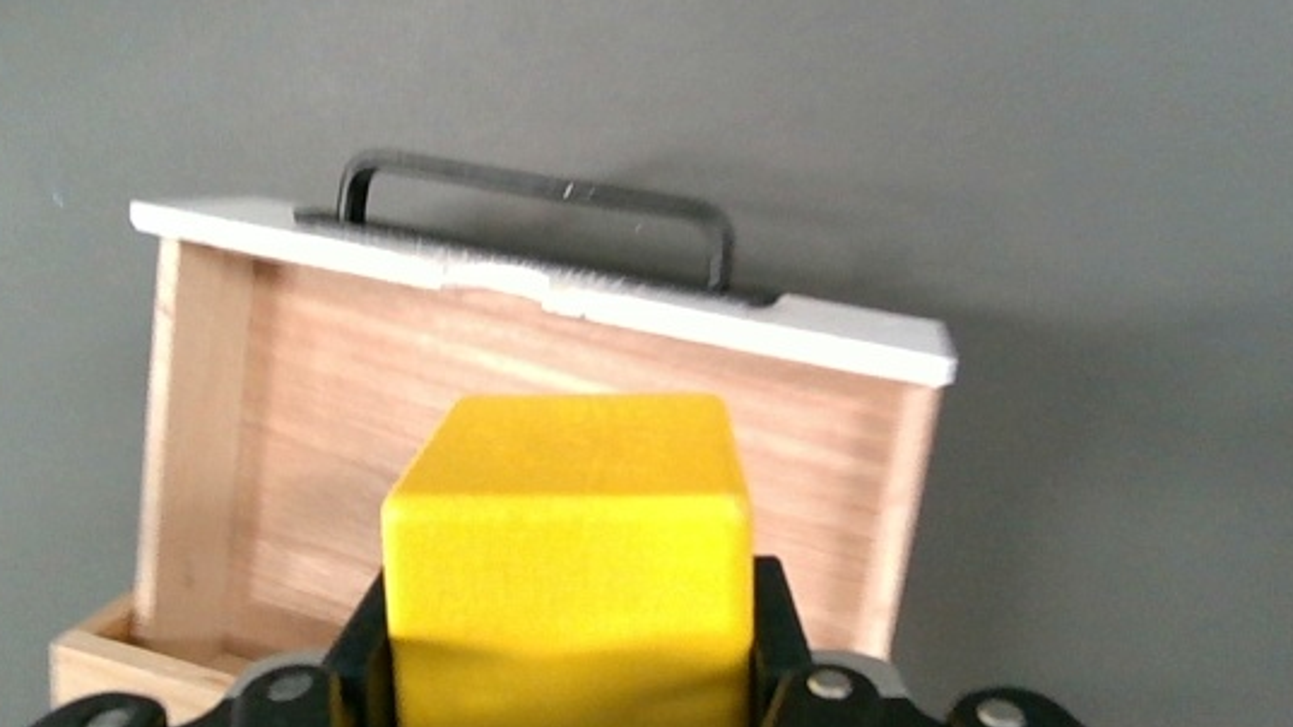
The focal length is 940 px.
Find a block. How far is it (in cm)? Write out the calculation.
Pixel: (567, 598)
Endpoints: (387, 612), (753, 608)
Apparent span = √((753 − 387)² + (612 − 608)²) = 366 px
Actual span ≈ 4.9 cm
Distance from the camera = focal length × actual span / apparent span = 940 × 4.9 / 366 = 12.6 cm
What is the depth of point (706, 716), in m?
0.12
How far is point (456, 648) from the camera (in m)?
0.12
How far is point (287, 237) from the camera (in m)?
0.35
